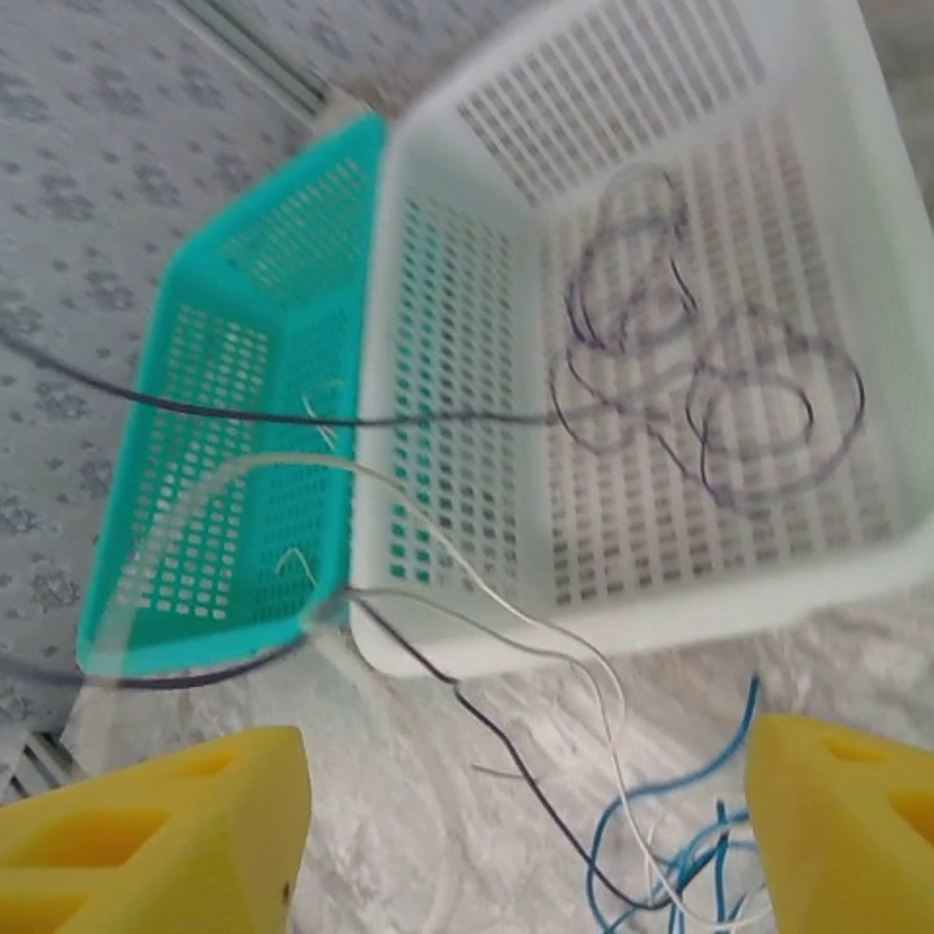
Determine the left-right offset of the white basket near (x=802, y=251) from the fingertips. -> 143 millimeters to the right
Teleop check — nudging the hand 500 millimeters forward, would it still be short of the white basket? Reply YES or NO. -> NO
